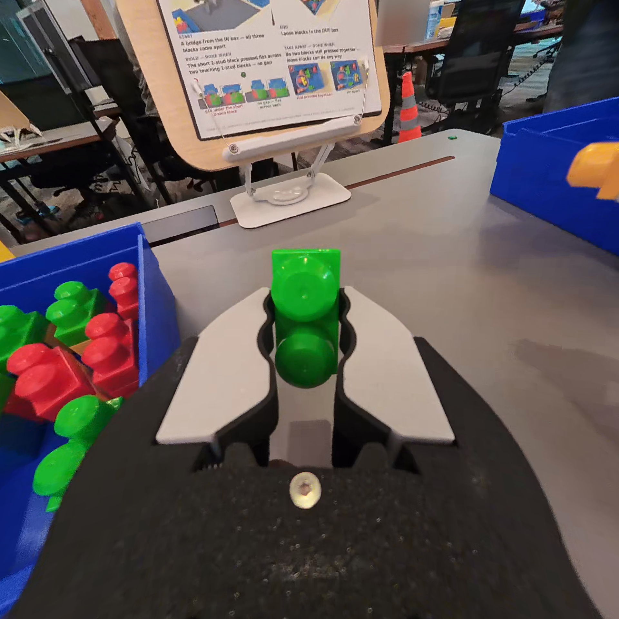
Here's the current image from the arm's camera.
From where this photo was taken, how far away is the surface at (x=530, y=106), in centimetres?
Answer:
306.4 centimetres
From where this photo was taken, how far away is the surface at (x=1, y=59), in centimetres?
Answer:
361.7 centimetres
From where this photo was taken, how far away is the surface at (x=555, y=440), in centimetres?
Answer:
19.4 centimetres
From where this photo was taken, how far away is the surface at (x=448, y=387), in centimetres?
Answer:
7.4 centimetres
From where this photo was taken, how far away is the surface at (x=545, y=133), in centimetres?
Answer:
40.9 centimetres
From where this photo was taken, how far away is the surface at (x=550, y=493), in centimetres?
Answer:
17.4 centimetres
